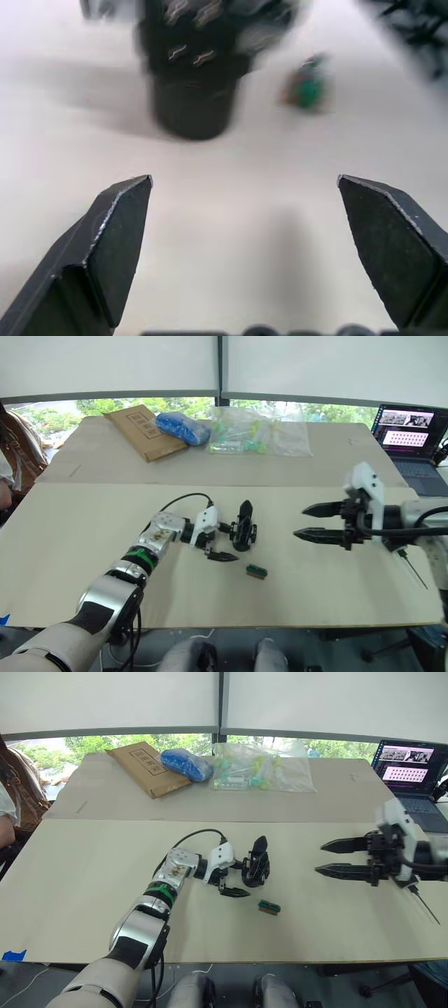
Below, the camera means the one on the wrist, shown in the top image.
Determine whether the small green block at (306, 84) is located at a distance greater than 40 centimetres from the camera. Nope.
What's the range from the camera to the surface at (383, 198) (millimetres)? About 74 millimetres from the camera.
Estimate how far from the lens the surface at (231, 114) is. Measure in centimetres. 15.0 centimetres or so.
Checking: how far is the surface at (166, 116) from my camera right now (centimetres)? Roughly 14.3 centimetres.
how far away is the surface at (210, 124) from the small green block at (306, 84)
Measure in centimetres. approx 7.3 centimetres
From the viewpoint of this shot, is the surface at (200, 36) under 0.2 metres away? Yep.
